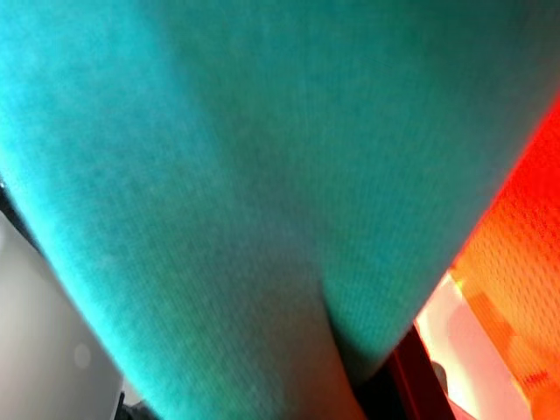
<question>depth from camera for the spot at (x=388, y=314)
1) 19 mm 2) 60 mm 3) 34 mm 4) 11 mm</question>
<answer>2</answer>
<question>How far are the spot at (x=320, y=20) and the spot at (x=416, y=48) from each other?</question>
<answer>15 mm</answer>
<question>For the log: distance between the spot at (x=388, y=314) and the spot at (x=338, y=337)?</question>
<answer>10 mm</answer>
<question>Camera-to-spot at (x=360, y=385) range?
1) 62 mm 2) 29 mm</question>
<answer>1</answer>
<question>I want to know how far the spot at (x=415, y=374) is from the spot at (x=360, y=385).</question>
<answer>11 mm</answer>
